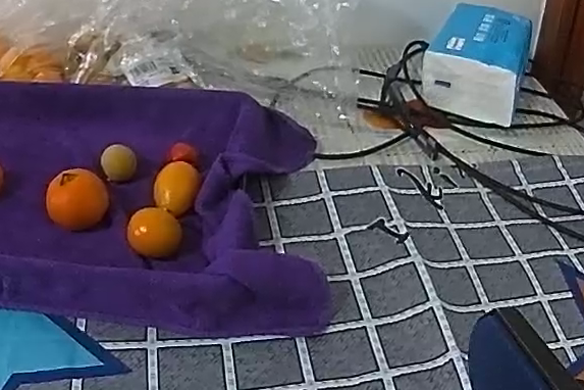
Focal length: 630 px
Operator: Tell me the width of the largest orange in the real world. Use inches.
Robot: 1.7
